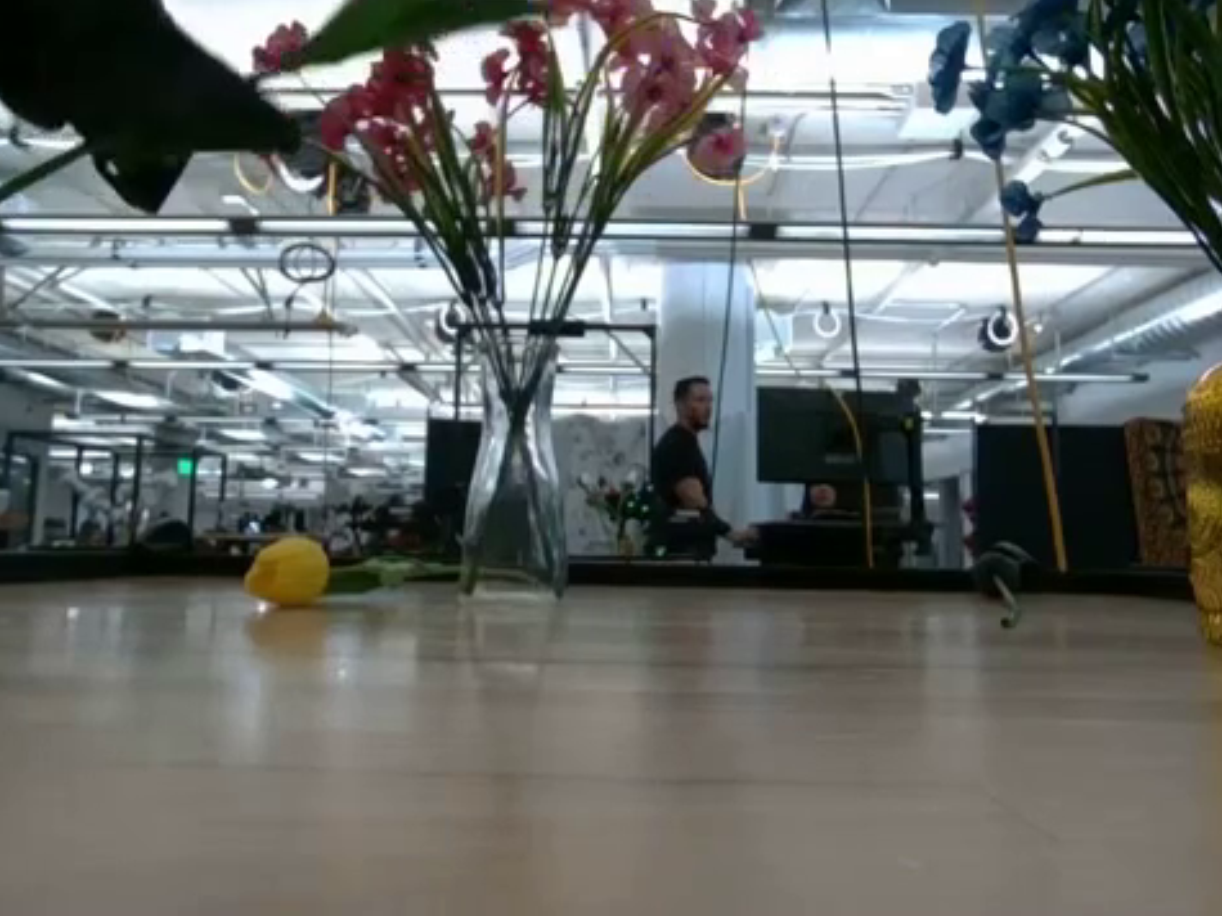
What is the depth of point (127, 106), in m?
0.29
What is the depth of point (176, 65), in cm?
30.0
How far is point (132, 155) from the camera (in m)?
0.33
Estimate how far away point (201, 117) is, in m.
0.30
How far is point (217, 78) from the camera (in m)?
0.30
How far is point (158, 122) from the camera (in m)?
0.30
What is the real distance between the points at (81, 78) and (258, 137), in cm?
5.7
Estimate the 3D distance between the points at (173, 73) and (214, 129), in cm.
2.3
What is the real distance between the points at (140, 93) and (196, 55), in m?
0.03
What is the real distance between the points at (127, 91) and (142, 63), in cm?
1.5
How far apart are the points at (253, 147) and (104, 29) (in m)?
0.06
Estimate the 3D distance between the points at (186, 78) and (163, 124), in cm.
1.8
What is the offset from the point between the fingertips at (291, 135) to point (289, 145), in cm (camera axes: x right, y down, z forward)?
-0.1, 0.4, 0.0
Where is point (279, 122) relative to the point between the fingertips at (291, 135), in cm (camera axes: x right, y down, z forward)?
-0.3, -0.3, -0.5
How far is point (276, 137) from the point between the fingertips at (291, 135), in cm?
0.7
